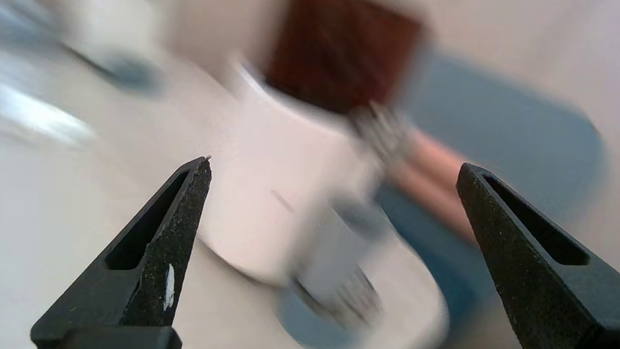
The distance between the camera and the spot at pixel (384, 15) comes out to 13.2 inches.
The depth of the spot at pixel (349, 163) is 15.1 inches.
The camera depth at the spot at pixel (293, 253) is 16.8 inches.
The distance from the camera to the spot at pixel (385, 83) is 14.6 inches.
